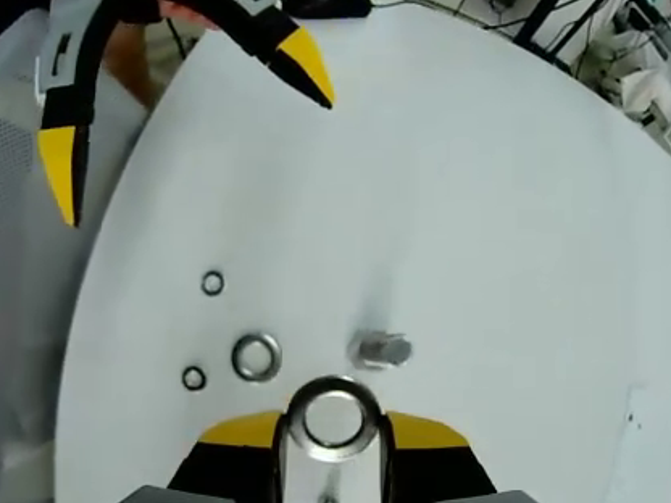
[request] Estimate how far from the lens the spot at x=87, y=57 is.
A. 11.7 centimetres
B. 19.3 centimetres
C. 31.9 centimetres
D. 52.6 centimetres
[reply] A. 11.7 centimetres
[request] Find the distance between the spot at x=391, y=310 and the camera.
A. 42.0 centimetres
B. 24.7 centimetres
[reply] B. 24.7 centimetres
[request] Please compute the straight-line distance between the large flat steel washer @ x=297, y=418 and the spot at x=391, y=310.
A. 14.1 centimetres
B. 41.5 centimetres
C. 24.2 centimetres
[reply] A. 14.1 centimetres
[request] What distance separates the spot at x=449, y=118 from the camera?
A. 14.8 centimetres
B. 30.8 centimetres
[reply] B. 30.8 centimetres
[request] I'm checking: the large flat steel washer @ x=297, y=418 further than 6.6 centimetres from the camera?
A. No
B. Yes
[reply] B. Yes
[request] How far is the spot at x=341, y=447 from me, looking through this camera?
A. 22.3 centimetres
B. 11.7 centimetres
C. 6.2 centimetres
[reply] B. 11.7 centimetres
